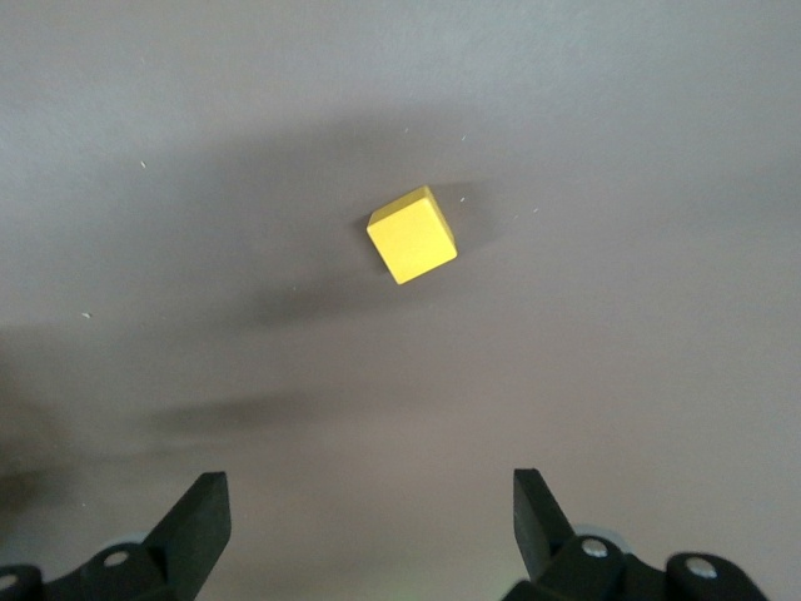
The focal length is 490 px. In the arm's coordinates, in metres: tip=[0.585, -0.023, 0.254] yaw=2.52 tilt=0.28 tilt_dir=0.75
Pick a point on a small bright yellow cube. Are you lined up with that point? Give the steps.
Small bright yellow cube: at (409, 232)
Spot straight below the gripper: (402, 271)
Gap right in the image: about 0.006 m
Gap up in the image: about 0.030 m
Image right, in the arm's axes = (cos(yaw), sin(yaw)) = (cos(2.52), sin(2.52)) = (-0.813, 0.582)
Image up, in the arm's axes = (-sin(yaw), cos(yaw)) = (-0.582, -0.813)
Move = gap right * image right + gap up * image up = 0.006 * (-0.813, 0.582) + 0.030 * (-0.582, -0.813) = (-0.022, -0.021) m
Target = tip + move = (0.585, -0.023) + (-0.022, -0.021) = (0.563, -0.044) m
Length of the move = sqrt((-0.022)^2 + (-0.021)^2) = 0.030 m
Lined up (within 0.02 m)? 0.030 >= 0.02, so no
